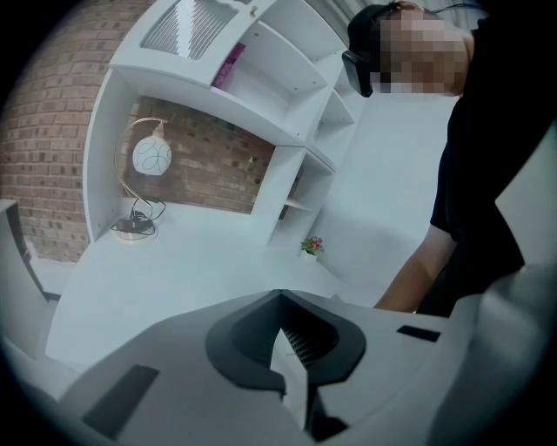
Camera-to-spot at column 392, row 244 range, in m?
About 0.595 m.
The spot at column 360, row 131 vs the spot at column 295, row 126, which is nearer the lens?
The spot at column 295, row 126.
What distance separates the spot at column 220, row 198 from the spot at column 360, row 131, in m?
About 1.064 m.
How far does the spot at column 283, row 238 lie from the point of view of this shot, in m?
About 0.862 m.
